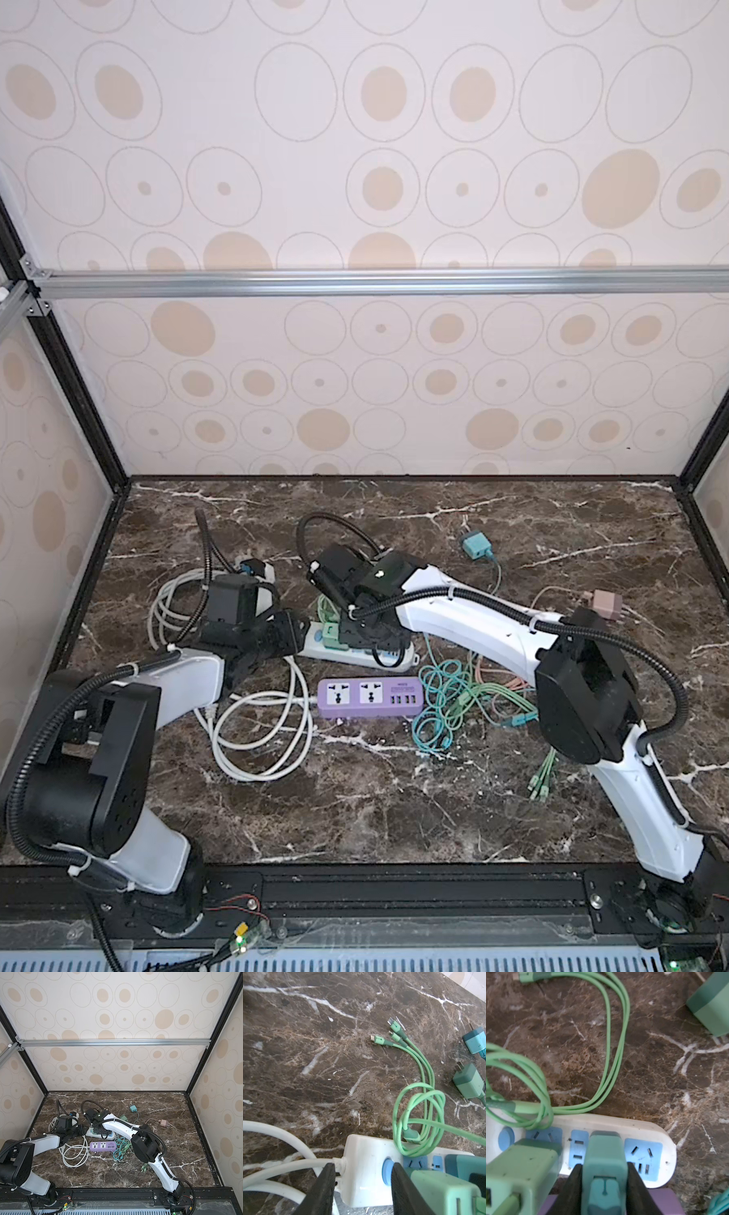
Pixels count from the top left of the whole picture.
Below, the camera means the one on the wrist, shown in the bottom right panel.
In my own camera frame, to point at the teal plug at (x=605, y=1155) I have to go up.
The separation between the fingertips and the white power strip at (x=641, y=1127) measures 5 cm.
The gripper-frame move from the fingertips to the light green plug at (x=519, y=1167) is 5 cm to the left, 1 cm up and 0 cm back.
The estimated depth of the teal plug at (x=605, y=1155) from the camera is 8 cm.
